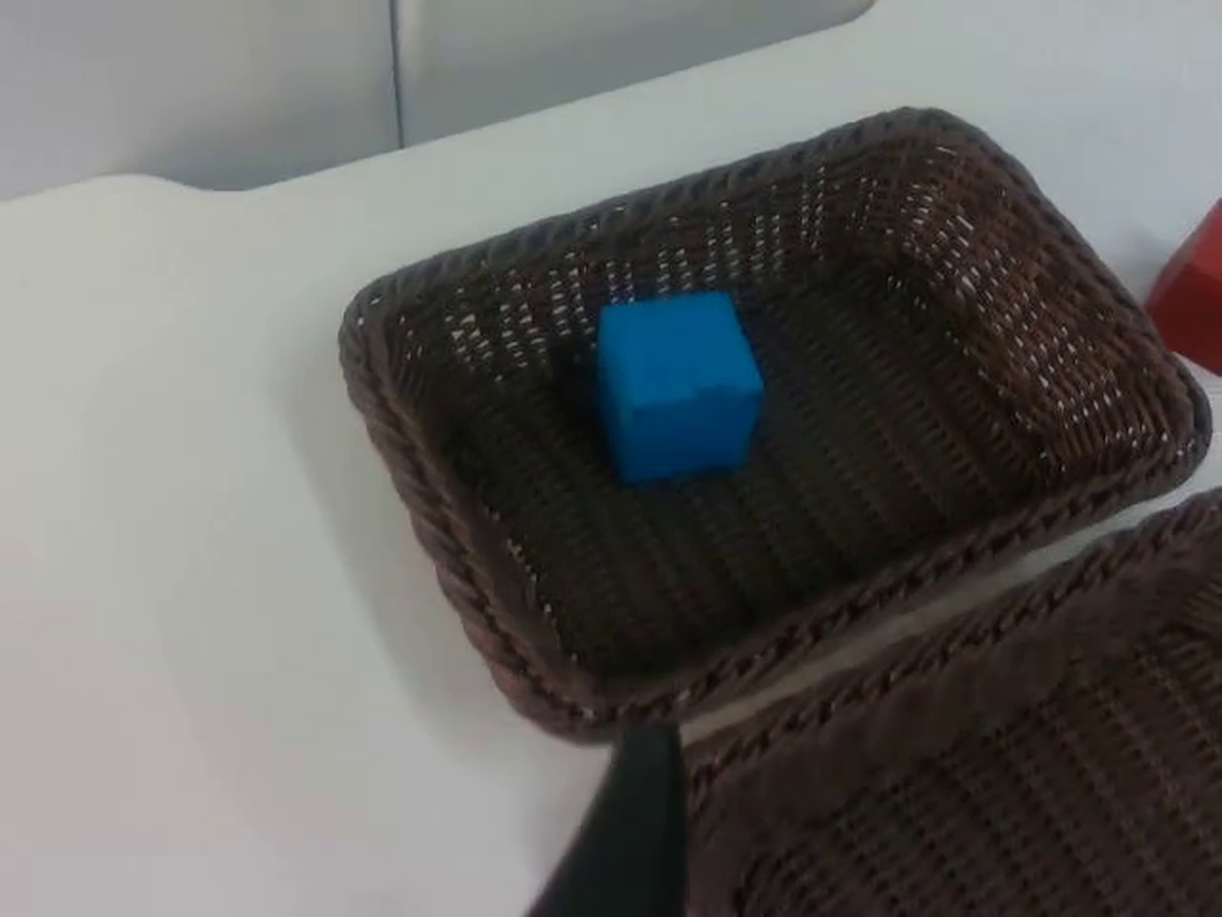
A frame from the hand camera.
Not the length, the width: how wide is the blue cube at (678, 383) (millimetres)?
60 millimetres.
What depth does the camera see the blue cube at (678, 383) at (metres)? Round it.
0.42 metres.
